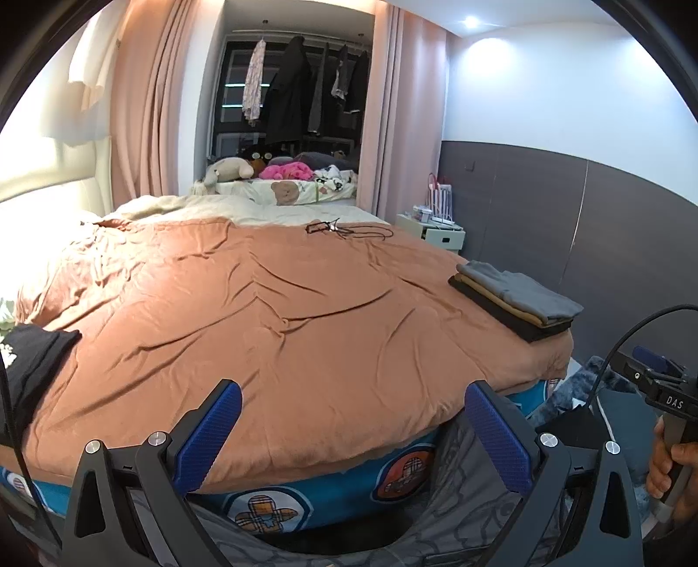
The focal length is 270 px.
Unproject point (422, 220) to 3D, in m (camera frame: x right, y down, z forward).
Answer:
(0.502, -0.562, 1.799)

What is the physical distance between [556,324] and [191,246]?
1.206 meters

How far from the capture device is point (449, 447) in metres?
0.350

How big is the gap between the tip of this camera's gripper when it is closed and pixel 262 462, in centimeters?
21.9

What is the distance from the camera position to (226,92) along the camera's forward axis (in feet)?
5.714

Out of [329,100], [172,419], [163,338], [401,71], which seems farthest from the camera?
[329,100]

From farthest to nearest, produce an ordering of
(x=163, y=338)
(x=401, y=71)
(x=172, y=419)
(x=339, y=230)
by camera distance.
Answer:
(x=401, y=71)
(x=339, y=230)
(x=163, y=338)
(x=172, y=419)

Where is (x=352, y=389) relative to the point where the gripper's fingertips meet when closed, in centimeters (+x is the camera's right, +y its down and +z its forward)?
(0.1, 9.5, 24.4)

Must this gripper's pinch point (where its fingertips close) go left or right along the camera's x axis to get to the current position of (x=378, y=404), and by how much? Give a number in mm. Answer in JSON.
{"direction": "right", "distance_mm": 36}

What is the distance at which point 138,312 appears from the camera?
488 mm

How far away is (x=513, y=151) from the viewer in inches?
52.95

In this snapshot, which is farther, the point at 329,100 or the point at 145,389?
the point at 329,100

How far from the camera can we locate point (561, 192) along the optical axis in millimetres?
1103

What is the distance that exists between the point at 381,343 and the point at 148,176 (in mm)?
1753

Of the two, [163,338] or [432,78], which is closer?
[163,338]

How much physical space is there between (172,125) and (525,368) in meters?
2.124

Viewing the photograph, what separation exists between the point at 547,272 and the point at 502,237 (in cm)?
42.1

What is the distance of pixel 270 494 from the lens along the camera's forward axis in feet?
1.020

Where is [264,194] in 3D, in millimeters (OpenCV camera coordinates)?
(-616, -743, 1717)

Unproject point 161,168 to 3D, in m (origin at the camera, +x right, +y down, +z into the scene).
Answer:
(-1.218, -0.843, 1.239)

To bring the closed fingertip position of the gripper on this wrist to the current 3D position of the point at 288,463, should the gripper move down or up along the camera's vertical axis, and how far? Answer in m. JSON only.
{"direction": "down", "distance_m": 0.156}

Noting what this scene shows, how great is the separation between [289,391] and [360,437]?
118mm

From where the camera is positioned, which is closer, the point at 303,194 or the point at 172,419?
the point at 172,419

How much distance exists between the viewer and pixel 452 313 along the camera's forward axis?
0.623 meters

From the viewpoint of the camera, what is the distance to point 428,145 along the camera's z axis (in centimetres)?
180.1

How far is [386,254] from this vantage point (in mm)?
941

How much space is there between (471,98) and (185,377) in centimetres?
239.0
